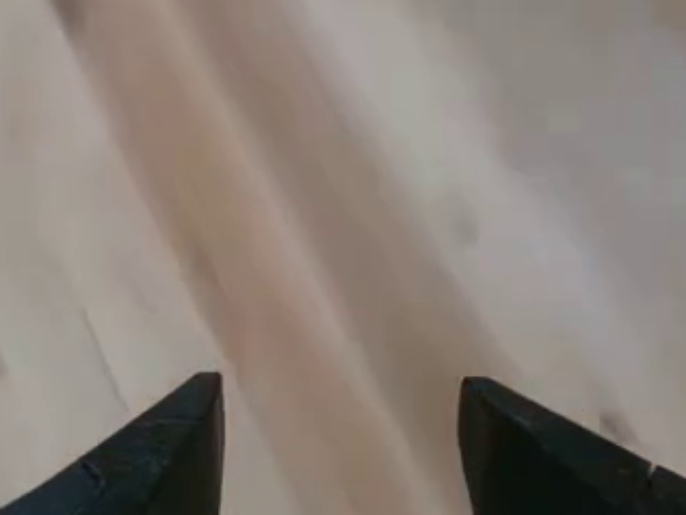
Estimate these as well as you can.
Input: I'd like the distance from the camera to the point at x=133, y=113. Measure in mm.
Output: Roughly 265 millimeters
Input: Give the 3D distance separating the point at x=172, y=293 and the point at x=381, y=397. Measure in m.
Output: Roughly 0.085 meters
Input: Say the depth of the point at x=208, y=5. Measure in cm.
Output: Roughly 26.3 centimeters
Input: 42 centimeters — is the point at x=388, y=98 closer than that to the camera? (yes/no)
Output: Yes
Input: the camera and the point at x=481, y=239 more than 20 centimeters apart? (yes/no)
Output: Yes
